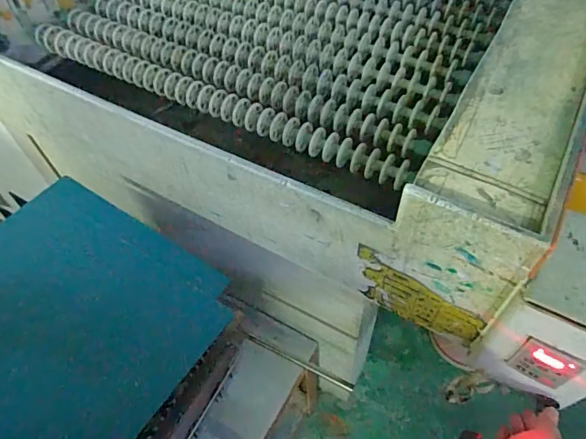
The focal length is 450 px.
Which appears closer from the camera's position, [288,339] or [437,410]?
[288,339]

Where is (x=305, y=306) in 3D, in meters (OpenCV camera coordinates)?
(0.024, 0.163, 0.843)

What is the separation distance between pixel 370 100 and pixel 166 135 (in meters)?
0.287

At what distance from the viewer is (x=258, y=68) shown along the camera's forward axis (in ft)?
2.308

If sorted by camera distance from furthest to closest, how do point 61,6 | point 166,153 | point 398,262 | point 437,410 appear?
1. point 437,410
2. point 61,6
3. point 166,153
4. point 398,262

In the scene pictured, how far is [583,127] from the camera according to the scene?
0.483m

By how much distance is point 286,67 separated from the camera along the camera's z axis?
2.266 feet

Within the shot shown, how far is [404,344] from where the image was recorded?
1493 millimetres

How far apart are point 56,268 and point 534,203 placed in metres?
0.644

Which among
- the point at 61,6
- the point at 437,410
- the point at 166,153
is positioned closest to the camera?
the point at 166,153

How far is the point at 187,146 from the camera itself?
0.606m

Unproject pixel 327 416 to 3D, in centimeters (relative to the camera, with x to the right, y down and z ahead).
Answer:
(11.1, 62.2, 141.5)

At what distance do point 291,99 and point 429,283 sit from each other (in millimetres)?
320

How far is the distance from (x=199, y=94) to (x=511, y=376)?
0.574 meters

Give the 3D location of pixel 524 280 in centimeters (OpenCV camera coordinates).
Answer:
(23.4, 6.2, 44.4)

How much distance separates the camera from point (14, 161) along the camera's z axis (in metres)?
1.712

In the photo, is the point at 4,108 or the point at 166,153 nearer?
the point at 166,153

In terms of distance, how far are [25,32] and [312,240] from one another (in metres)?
0.616

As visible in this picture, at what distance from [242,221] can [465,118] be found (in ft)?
1.151

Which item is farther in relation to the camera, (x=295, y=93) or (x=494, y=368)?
(x=295, y=93)

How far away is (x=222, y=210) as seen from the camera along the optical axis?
0.698 metres

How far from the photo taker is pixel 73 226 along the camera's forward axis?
2.348ft

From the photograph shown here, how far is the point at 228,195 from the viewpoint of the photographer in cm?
64.6
